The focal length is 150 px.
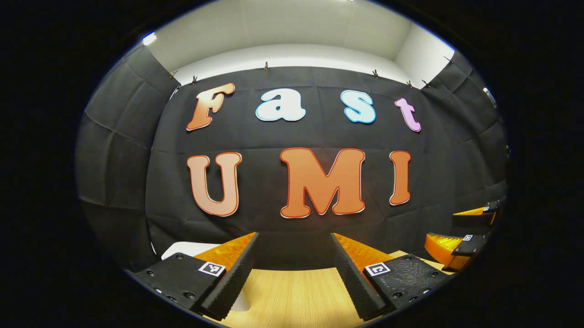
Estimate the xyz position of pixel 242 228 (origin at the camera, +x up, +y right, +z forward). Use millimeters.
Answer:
(-257, -184, 472)

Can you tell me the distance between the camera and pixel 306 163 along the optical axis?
1.635ft

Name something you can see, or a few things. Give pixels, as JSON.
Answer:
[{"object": "wooden desk", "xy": [292, 295]}]

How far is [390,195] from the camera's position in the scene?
503mm

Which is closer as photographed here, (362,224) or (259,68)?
(362,224)

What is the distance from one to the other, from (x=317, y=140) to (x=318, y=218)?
1.051 ft

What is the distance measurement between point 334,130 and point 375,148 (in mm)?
193

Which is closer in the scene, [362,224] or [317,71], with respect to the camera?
[362,224]

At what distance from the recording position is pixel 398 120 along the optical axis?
22.01 inches

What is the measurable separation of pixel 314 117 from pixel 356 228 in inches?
20.57

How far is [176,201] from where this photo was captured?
44.7 cm

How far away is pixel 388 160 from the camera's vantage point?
20.51 inches

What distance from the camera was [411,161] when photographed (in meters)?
0.525

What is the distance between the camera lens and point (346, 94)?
21.79 inches

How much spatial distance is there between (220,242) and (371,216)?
2.021 ft

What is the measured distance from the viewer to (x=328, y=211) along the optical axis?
1.588 ft

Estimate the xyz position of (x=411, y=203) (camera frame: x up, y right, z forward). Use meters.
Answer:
(-0.201, 0.567, 0.500)
